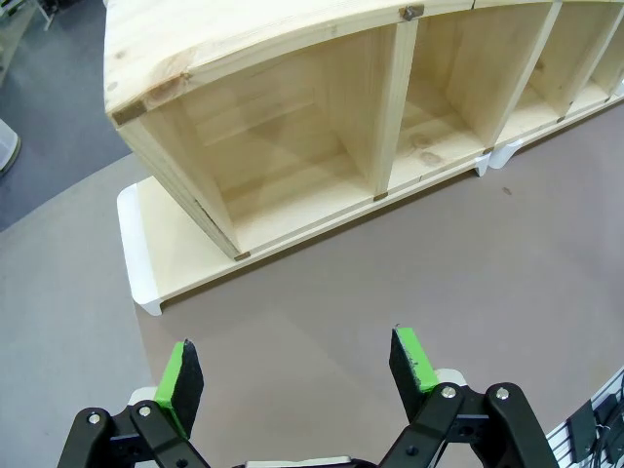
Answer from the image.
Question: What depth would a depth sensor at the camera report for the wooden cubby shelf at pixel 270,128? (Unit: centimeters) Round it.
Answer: 50 centimetres

